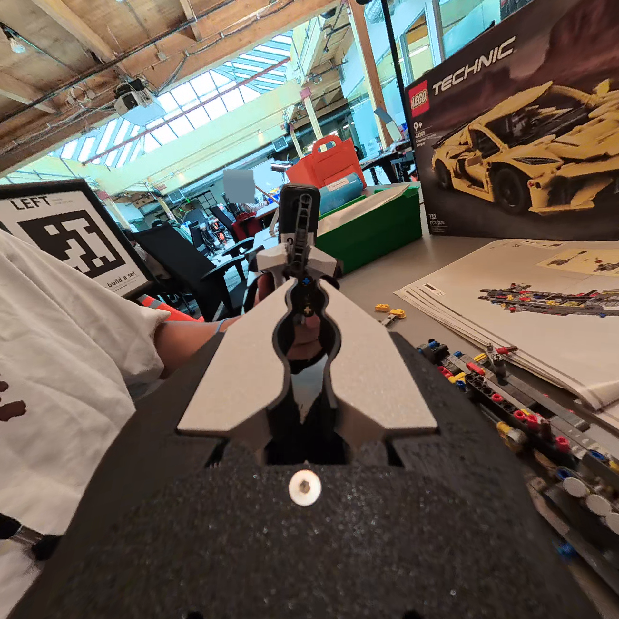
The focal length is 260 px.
Distance of the point at (1, 462) from camera < 14 cm? -> nope
Distance of the point at (608, 440) from camera < 30 cm? -> yep
Distance of the point at (111, 103) from camera < 200 cm? -> nope
Distance of the point at (70, 146) from camera < 760 cm? -> yep
